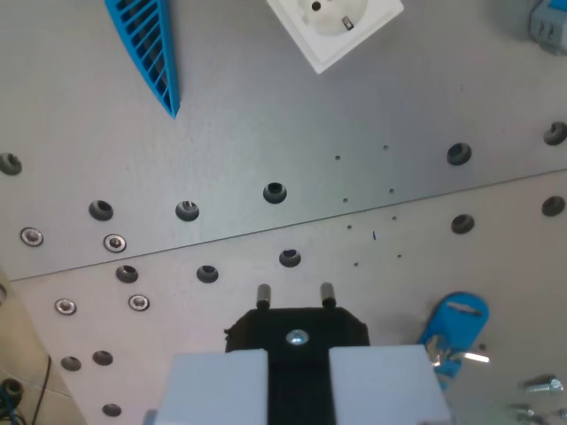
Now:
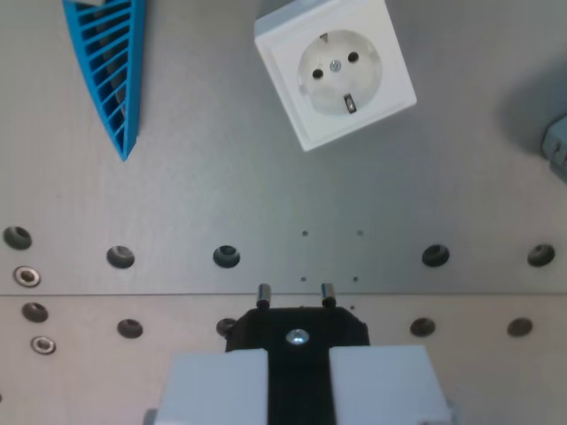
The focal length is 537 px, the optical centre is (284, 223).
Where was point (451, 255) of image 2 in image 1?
[473, 151]
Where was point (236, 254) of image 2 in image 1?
[283, 189]
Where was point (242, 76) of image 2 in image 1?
[255, 28]
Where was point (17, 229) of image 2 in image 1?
[99, 203]
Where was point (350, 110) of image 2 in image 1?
[348, 27]
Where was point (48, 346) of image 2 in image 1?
[143, 303]
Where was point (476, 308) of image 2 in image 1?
[507, 197]
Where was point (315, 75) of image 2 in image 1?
[314, 7]
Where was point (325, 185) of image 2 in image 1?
[345, 109]
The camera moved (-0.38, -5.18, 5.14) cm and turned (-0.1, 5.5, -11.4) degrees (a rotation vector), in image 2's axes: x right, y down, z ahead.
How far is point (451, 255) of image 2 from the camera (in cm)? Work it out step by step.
Same point in image 1: (473, 151)
Lens distortion: small
Without the rotation = (473, 151) rotated by (0.1, -5.5, 11.4) degrees = (427, 185)
Disparity in y = 185 − 255 = -70 px
Pixels from centre = 185 − 223 = -38 px
Depth = (focal length × move down − pixels from centre × move ahead) ÷ disparity = (537 × (-5.18) − (-38) × 5.14) ÷ (-70) = (-2781.66 − (-195.32)) ÷ (-70) = -2586.34 ÷ (-70) = 36.9 cm
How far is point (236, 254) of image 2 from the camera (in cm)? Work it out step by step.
Same point in image 1: (283, 189)
Lens distortion: small
Without the rotation = (283, 189) rotated by (0.1, -5.5, 11.4) degrees = (239, 183)
Disparity in y = 183 − 254 = -71 px
Pixels from centre = 183 − 223 = -40 px
Depth = (focal length × move down − pixels from centre × move ahead) ÷ disparity = (537 × (-5.18) − (-40) × 5.14) ÷ (-71) = (-2781.66 − (-205.6)) ÷ (-71) = -2576.06 ÷ (-71) = 36.3 cm
